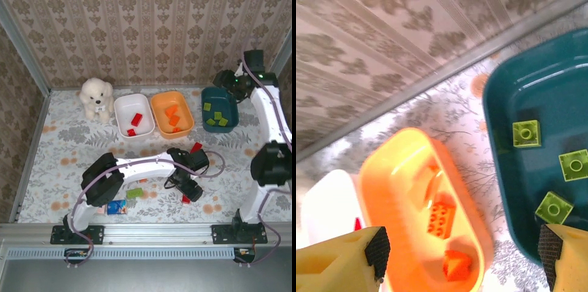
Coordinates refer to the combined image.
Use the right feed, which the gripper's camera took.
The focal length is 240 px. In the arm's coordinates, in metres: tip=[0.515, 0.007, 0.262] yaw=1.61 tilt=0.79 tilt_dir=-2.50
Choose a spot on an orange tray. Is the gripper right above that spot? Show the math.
Orange tray: pixel (475, 219)
Spot straight below the gripper: (555, 205)
Offset right in the picture ~ -0.100 m
Offset up in the picture ~ -0.019 m
Picture right, in the arm's axes = (cos(yaw), sin(yaw)) = (cos(1.61), sin(1.61)) = (-0.039, 0.999)
Picture up, in the arm's axes = (-sin(yaw), cos(yaw)) = (-0.999, -0.039)
Move = offset right * picture right + offset up * picture up = -0.100 * (-0.039, 0.999) + (-0.019) * (-0.999, -0.039) = (0.023, -0.099) m
Target = tip + move = (0.515, 0.007) + (0.023, -0.099) = (0.538, -0.092) m
Distance to move = sqrt(0.023**2 + (-0.099)**2) = 0.102 m
Lined up (within 0.02 m)? 0.102 >= 0.02, so no
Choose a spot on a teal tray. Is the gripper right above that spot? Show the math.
Teal tray: pixel (505, 182)
Spot straight below the gripper: (555, 205)
Offset right in the picture ~ -0.048 m
Offset up in the picture ~ 0.027 m
Picture right, in the arm's axes = (cos(yaw), sin(yaw)) = (cos(1.61), sin(1.61)) = (-0.039, 0.999)
Picture up, in the arm's axes = (-sin(yaw), cos(yaw)) = (-0.999, -0.039)
Move = offset right * picture right + offset up * picture up = -0.048 * (-0.039, 0.999) + 0.027 * (-0.999, -0.039) = (-0.025, -0.049) m
Target = tip + move = (0.515, 0.007) + (-0.025, -0.049) = (0.490, -0.042) m
Distance to move = sqrt((-0.025)**2 + (-0.049)**2) = 0.055 m
Lined up (within 0.02 m)? 0.055 >= 0.02, so no
